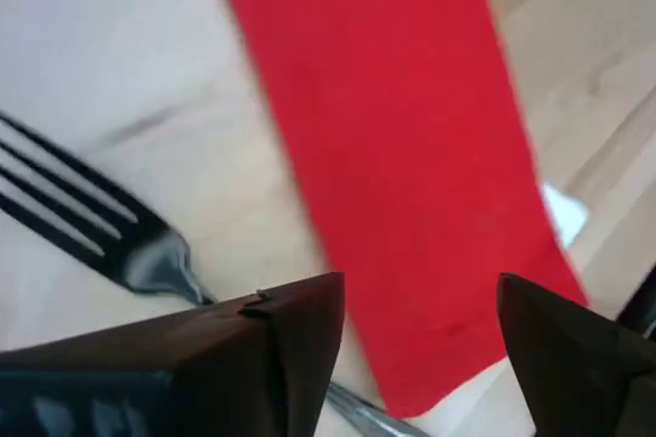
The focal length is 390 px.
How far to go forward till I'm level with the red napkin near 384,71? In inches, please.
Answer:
Approximately 3.4 in
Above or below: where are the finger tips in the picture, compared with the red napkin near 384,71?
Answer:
Below
